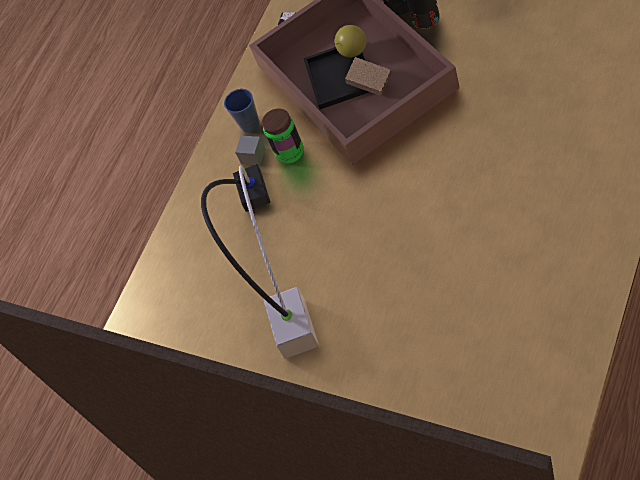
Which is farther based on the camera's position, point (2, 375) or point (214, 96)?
point (214, 96)

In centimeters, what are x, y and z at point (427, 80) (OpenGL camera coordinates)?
(24.3, 36.0, -240.7)

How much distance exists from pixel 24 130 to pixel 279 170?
1431mm

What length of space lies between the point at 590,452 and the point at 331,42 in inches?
45.17

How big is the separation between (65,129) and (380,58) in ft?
4.51

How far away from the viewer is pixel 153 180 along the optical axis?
325.3 centimetres

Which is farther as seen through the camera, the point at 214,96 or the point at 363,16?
the point at 214,96

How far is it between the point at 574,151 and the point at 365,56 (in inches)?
21.93

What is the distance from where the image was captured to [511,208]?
218.8 centimetres

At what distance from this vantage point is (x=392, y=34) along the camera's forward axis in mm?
2502

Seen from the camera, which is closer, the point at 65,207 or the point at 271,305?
the point at 271,305

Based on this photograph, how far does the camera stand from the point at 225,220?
2.34 metres

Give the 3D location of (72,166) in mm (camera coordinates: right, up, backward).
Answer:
(-781, 232, -3361)

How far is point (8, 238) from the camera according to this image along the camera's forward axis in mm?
3272

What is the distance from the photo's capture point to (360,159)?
2.34 metres

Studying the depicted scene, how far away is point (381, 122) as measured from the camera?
2.30 m

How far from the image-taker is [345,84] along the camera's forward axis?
245.4cm
